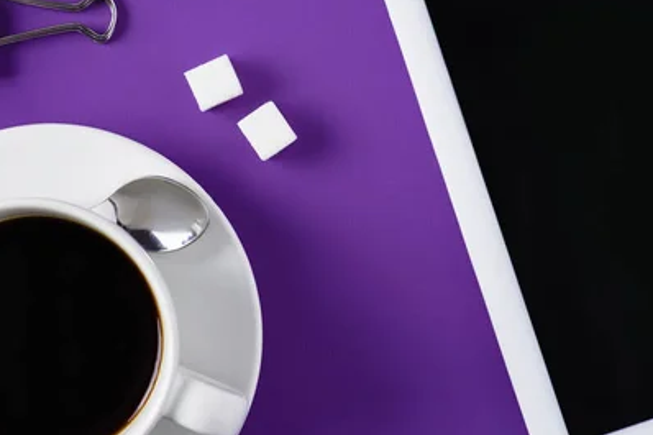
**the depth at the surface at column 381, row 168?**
52.8 cm

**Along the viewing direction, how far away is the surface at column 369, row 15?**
52.7 cm

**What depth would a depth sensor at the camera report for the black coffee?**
47.6 cm

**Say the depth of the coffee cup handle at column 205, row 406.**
45.0 cm

